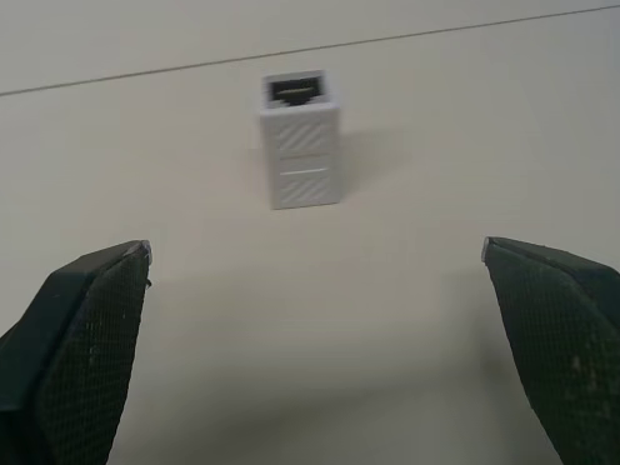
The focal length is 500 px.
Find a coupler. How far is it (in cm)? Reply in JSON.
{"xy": [301, 141], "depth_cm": 12.6}
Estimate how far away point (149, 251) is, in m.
0.098
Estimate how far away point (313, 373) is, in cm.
10.4
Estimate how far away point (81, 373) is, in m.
0.066
